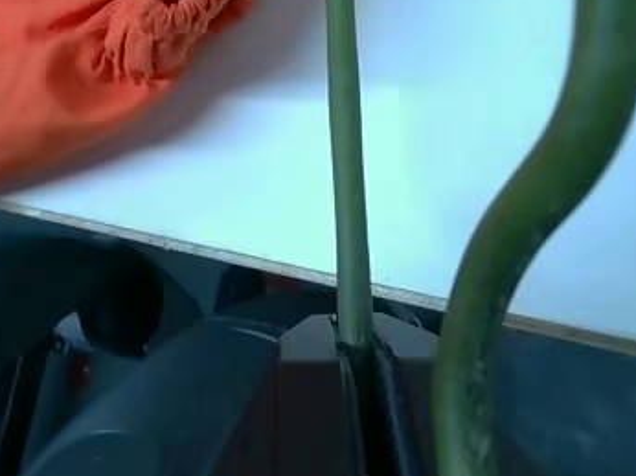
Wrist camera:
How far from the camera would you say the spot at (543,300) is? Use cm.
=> The distance between the lens and the spot at (543,300) is 14.8 centimeters.
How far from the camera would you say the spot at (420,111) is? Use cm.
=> The distance between the lens and the spot at (420,111) is 15.8 centimeters.
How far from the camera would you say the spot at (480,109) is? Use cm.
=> The distance between the lens and the spot at (480,109) is 15.4 centimeters.
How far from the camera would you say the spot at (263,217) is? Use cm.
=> The distance between the lens and the spot at (263,217) is 17.1 centimeters.
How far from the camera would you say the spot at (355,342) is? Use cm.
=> The distance between the lens and the spot at (355,342) is 8.5 centimeters.
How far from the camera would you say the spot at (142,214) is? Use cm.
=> The distance between the lens and the spot at (142,214) is 18.1 centimeters.
